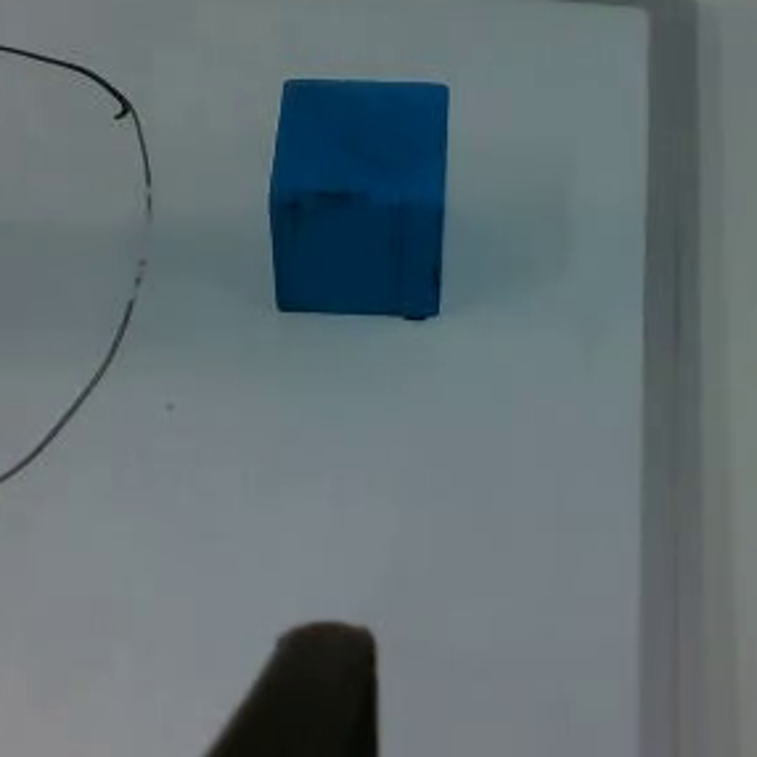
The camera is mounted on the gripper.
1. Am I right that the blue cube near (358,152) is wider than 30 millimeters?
yes
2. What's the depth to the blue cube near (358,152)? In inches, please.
around 18.0 inches
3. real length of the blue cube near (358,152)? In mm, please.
around 68 millimeters
